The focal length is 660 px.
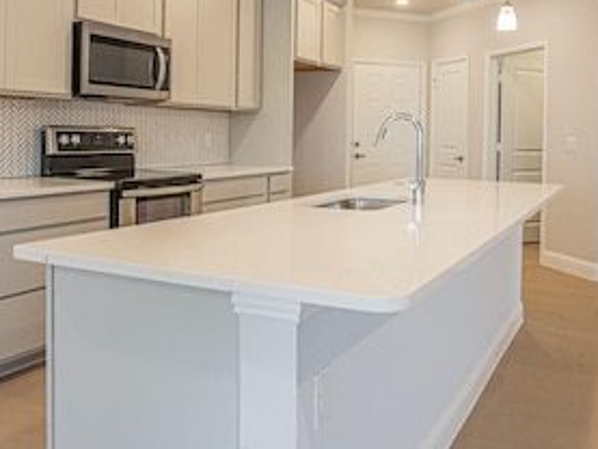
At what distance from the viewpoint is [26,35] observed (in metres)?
3.25

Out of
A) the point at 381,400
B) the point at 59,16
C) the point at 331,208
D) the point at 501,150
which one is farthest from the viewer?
the point at 501,150

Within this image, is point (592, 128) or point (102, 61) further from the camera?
point (592, 128)

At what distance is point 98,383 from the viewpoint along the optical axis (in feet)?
5.61

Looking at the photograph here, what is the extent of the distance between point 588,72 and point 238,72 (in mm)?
2808

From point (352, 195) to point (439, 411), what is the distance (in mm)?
995

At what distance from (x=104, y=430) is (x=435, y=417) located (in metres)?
1.22

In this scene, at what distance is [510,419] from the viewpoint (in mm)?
2782

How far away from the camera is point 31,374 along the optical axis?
3.24 m

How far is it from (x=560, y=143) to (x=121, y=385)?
15.9ft

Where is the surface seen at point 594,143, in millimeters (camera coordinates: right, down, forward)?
(2366, -652, 5135)

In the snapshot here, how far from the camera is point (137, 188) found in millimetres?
3545

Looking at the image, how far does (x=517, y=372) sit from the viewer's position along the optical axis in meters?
3.30

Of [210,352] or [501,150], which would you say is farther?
[501,150]

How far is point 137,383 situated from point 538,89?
650 cm

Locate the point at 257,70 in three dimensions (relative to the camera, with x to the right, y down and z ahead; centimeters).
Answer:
(-32, -124, 518)

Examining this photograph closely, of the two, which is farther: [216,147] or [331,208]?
[216,147]

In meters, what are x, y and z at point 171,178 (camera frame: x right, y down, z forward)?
(-0.72, -0.28, 3.80)

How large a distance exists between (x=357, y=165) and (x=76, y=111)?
3.52 metres

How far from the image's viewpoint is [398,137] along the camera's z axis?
23.4 ft

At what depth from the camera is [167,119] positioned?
187 inches

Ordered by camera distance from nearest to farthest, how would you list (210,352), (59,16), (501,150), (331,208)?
(210,352), (331,208), (59,16), (501,150)

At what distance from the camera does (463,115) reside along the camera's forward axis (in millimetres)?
6826
